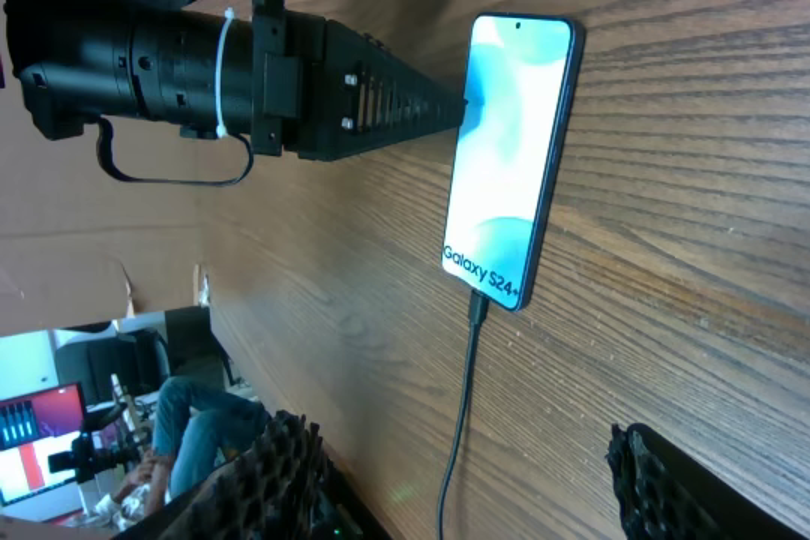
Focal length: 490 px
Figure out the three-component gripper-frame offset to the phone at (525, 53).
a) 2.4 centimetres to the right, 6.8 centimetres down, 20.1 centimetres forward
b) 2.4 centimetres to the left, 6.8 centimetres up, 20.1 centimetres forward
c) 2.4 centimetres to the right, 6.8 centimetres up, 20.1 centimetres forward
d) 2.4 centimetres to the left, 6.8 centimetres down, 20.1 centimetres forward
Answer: c
